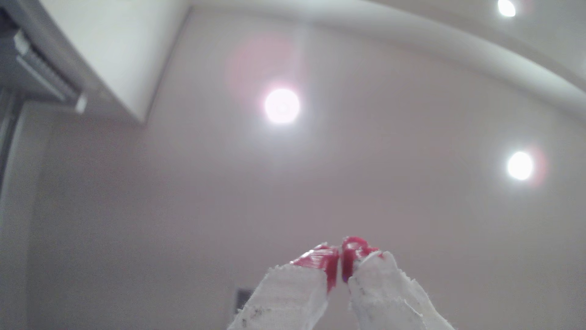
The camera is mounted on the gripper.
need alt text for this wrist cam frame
Wrist camera view looking up at a ceiling with bright lights, with the gripper's two fingers at the bottom.
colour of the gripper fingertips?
red, maybe slightly pinkish
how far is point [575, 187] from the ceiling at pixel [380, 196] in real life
The estimated distance from point [575, 187] to the ceiling at pixel [380, 196] is 21.0 inches.
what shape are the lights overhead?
They look round.
